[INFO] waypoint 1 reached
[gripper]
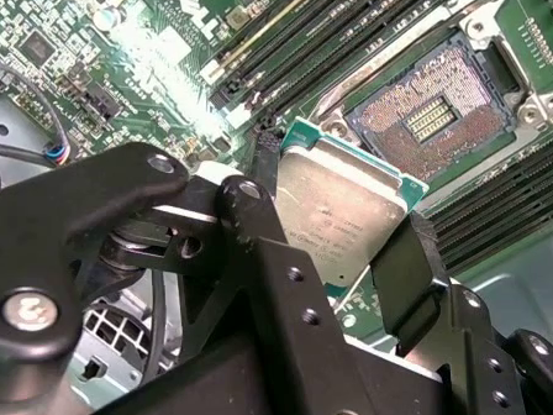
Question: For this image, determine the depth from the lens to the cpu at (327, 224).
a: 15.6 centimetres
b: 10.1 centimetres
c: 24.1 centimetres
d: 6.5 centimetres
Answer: a

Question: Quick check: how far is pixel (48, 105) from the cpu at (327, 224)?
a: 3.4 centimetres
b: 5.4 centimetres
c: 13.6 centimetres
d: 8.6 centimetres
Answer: c

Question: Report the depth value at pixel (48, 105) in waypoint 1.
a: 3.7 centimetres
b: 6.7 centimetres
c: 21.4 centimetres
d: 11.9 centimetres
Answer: c

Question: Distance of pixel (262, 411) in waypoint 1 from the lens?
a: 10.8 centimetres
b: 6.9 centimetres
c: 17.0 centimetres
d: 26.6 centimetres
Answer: b

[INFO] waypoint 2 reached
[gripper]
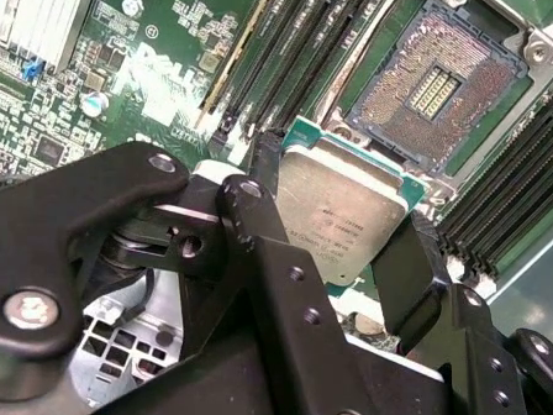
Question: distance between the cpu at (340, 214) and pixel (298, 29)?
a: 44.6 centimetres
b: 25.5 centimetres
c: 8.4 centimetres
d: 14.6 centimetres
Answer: c

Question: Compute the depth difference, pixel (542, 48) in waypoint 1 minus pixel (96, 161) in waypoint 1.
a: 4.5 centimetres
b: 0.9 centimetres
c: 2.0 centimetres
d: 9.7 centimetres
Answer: d

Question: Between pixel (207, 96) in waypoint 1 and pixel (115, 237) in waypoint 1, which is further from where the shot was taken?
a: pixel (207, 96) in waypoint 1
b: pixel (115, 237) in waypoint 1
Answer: a

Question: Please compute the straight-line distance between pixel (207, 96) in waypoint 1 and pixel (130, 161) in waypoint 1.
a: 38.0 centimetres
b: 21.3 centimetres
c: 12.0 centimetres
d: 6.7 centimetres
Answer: c

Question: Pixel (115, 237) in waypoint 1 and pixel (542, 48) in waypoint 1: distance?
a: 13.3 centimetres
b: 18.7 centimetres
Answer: b

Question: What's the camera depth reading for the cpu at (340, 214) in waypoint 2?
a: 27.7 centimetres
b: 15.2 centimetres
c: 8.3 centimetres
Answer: b

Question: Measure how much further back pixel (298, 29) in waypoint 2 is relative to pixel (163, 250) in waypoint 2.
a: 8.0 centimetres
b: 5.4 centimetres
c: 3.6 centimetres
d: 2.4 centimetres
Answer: a

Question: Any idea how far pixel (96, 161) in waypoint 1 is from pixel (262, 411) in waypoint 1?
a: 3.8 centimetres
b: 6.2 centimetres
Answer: b

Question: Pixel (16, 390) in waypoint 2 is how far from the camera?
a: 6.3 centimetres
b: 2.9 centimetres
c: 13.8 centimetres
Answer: a

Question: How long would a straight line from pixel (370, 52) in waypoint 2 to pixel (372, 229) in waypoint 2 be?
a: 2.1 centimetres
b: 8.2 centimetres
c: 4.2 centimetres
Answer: b

